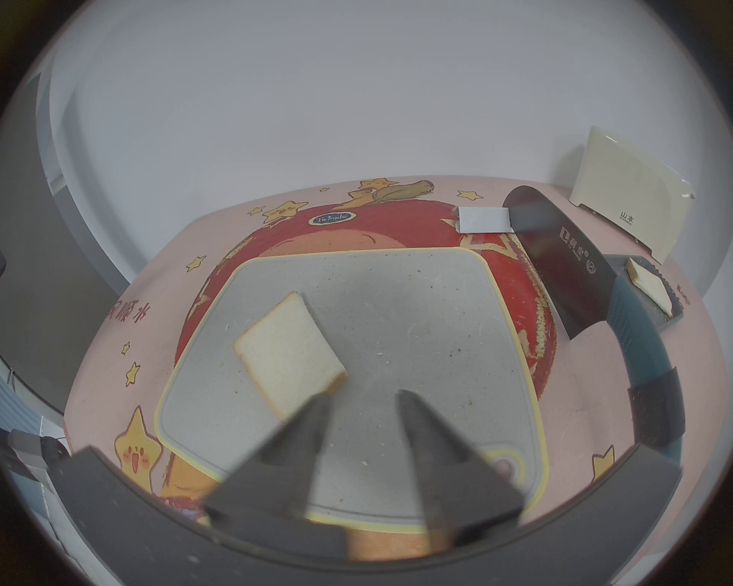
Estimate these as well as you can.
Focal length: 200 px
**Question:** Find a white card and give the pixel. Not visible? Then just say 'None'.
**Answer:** 484,221

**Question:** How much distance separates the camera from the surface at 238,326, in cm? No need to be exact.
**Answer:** Approximately 15cm.

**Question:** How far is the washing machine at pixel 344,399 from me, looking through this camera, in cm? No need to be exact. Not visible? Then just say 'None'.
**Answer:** None

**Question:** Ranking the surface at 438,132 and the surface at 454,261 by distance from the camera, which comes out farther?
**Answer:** The surface at 438,132.

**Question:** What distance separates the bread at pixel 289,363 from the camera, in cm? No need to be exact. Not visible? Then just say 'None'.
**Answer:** Approximately 11cm.

